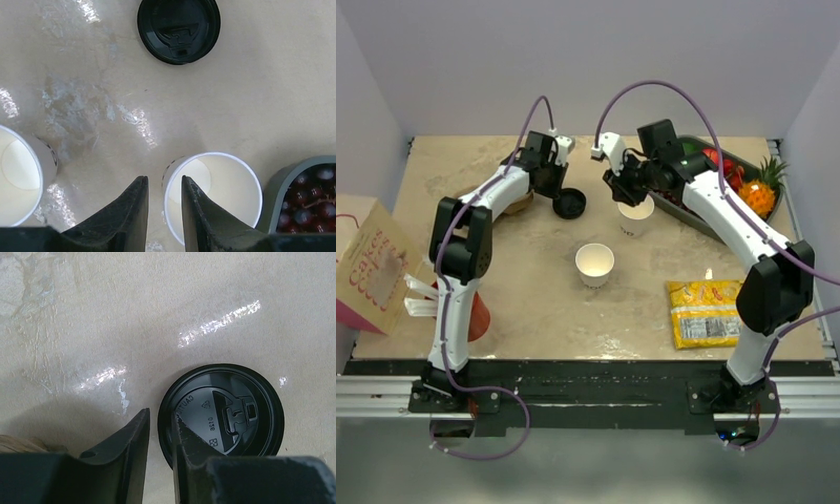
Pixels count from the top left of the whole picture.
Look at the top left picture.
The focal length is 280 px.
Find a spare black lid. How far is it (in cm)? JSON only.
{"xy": [178, 20], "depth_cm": 32.1}
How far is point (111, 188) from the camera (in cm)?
33.6
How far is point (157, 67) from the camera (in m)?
0.335
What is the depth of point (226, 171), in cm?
29.8
